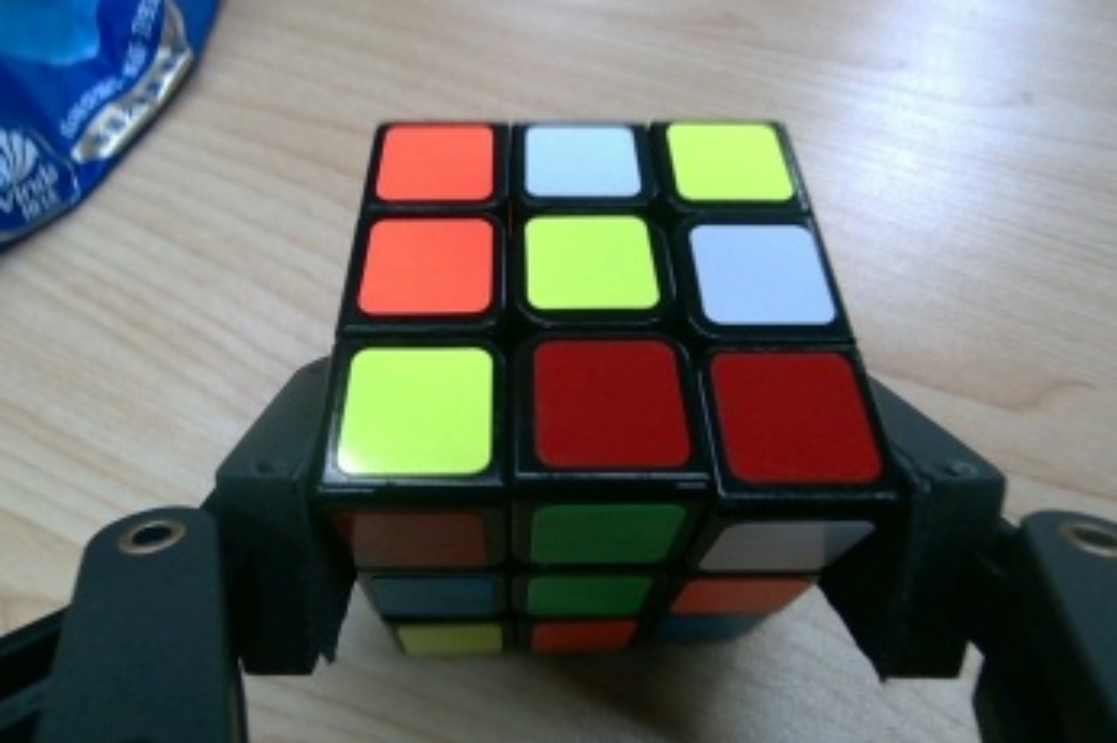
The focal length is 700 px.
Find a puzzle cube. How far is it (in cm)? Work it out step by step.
Pixel: (593, 294)
Endpoints: (331, 390), (863, 384)
Apparent size = sqrt((863 - 331)**2 + (390 - 384)**2) = 532 px
Actual size ~ 5.1 cm
Distance = focal length * actual size / apparent size = 700 * 5.1 / 532 = 6.7 cm
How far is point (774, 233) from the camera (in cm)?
7.8
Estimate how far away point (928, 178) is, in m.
0.174
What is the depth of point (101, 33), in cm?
18.2
